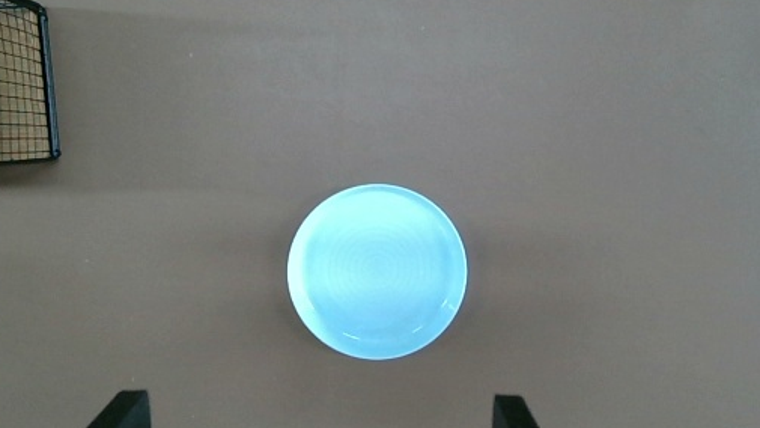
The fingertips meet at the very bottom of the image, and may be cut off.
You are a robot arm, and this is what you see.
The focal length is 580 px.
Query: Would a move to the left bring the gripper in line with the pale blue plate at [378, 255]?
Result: no
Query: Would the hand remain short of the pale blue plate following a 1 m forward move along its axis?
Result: no
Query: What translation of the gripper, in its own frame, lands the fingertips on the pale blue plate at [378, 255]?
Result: right by 0.028 m, down by 0.053 m, forward by 0.444 m
